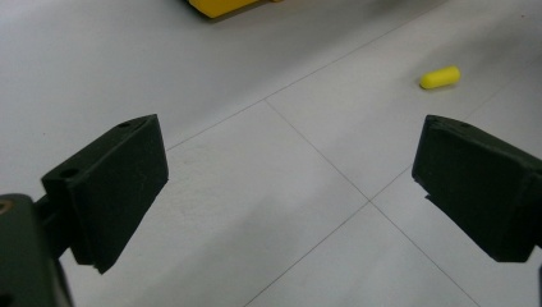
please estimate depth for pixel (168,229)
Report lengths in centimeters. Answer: 13.5
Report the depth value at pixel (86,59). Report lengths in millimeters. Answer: 207
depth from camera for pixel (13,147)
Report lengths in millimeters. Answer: 160
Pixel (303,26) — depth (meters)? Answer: 0.238
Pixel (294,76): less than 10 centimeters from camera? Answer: nope
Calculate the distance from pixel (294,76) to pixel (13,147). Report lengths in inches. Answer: 7.1
